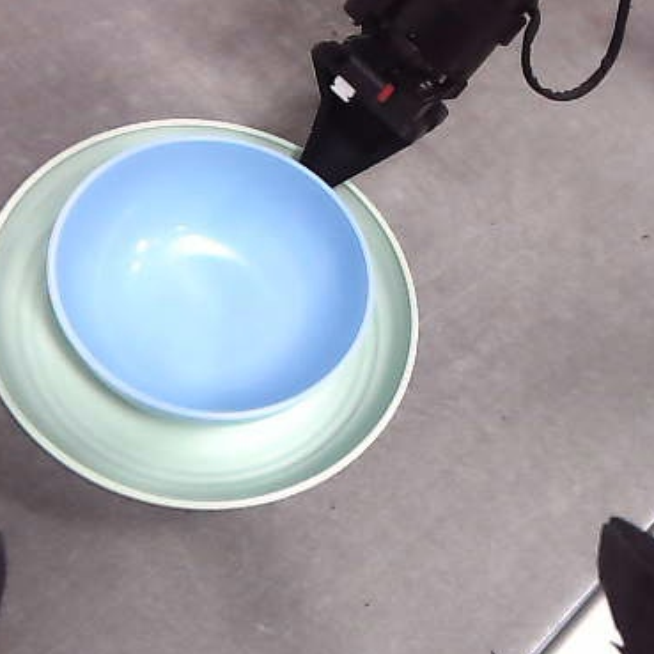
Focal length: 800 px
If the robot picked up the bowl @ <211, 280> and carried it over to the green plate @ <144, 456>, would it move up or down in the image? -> down
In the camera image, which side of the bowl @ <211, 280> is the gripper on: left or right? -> right
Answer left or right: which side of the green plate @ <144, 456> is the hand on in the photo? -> right
